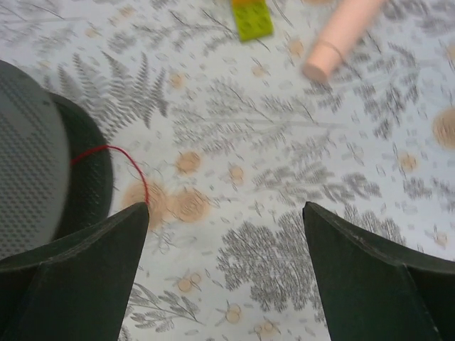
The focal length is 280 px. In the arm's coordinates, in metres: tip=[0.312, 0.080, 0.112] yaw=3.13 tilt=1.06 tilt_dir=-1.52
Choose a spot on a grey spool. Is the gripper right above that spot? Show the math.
Grey spool: pixel (33, 143)
Where the gripper would land: (237, 216)
Offset right in the picture ≈ -0.144 m
Offset up in the picture ≈ 0.048 m
Picture right, in the arm's axes = (cos(yaw), sin(yaw)) = (cos(3.13), sin(3.13)) = (-1.000, 0.012)
Picture up, in the arm's axes = (-sin(yaw), cos(yaw)) = (-0.012, -1.000)
Move = offset right × picture right + offset up × picture up = -0.144 × (-1.000, 0.012) + 0.048 × (-0.012, -1.000) = (0.143, -0.050) m
Target = tip + move = (0.312, 0.080) + (0.143, -0.050) = (0.455, 0.030) m
Length of the move = √(0.143² + (-0.050)²) = 0.151 m
Lined up (within 0.02 m)? 0.151 ≥ 0.02, so no
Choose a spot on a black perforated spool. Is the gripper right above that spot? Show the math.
Black perforated spool: pixel (87, 206)
Where the gripper would land: (237, 216)
Offset right in the picture ≈ -0.137 m
Offset up in the picture ≈ 0.008 m
Picture right, in the arm's axes = (cos(yaw), sin(yaw)) = (cos(3.13), sin(3.13)) = (-1.000, 0.012)
Picture up, in the arm's axes = (-sin(yaw), cos(yaw)) = (-0.012, -1.000)
Move = offset right × picture right + offset up × picture up = -0.137 × (-1.000, 0.012) + 0.008 × (-0.012, -1.000) = (0.137, -0.010) m
Target = tip + move = (0.312, 0.080) + (0.137, -0.010) = (0.449, 0.070) m
Length of the move = √(0.137² + (-0.010)²) = 0.137 m
Lined up (within 0.02 m)? 0.137 ≥ 0.02, so no
